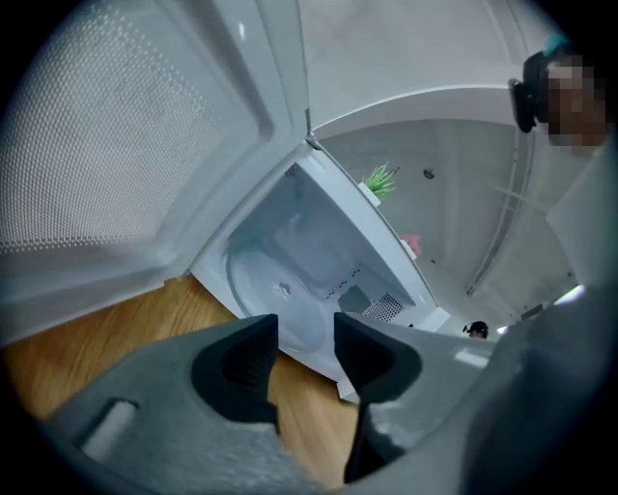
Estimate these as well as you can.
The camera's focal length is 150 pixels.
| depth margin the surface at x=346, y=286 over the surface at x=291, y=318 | 154 mm |
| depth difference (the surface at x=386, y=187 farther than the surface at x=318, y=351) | 39 mm |
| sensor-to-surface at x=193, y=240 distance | 128 mm |
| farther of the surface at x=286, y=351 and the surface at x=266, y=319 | The surface at x=286, y=351 |
